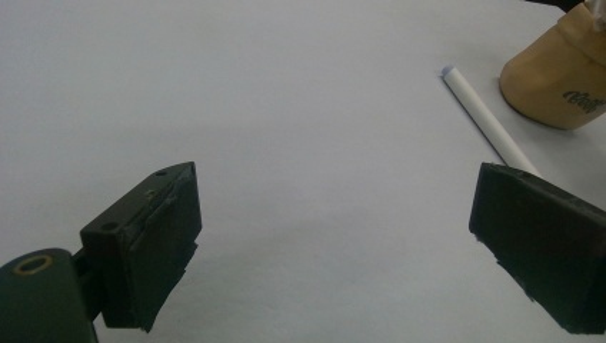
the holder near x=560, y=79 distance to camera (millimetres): 240
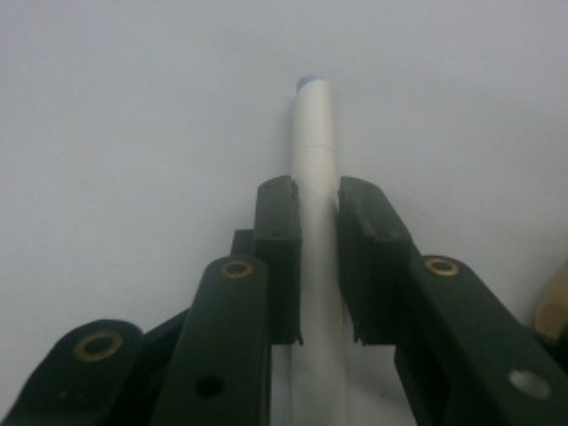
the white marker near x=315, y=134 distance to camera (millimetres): 106
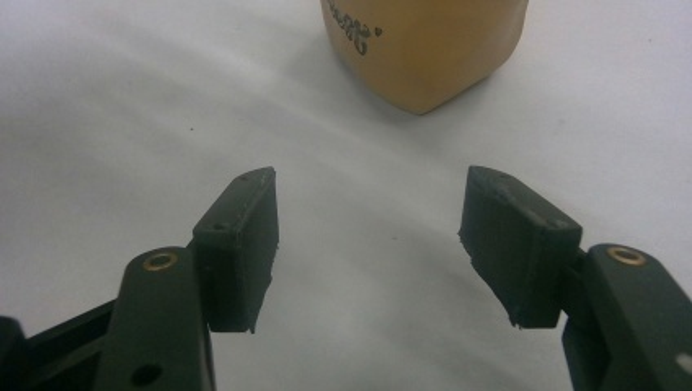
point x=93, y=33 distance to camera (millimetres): 193
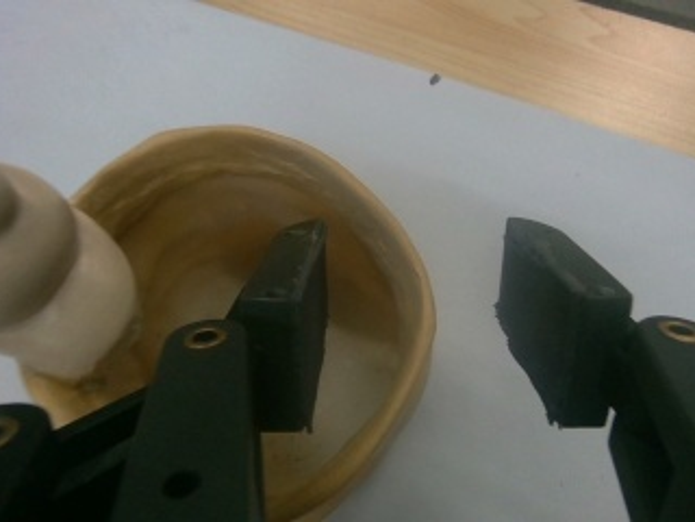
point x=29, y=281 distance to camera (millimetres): 93
